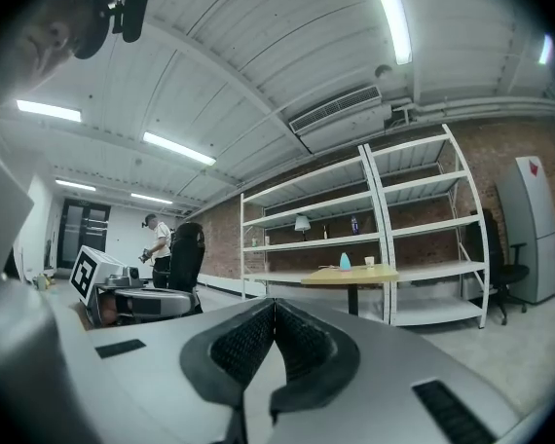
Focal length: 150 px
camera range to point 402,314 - 3.5 feet.
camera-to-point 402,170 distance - 5.1 feet.
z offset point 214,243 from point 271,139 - 5.0 feet.
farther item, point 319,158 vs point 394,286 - Point 319,158.
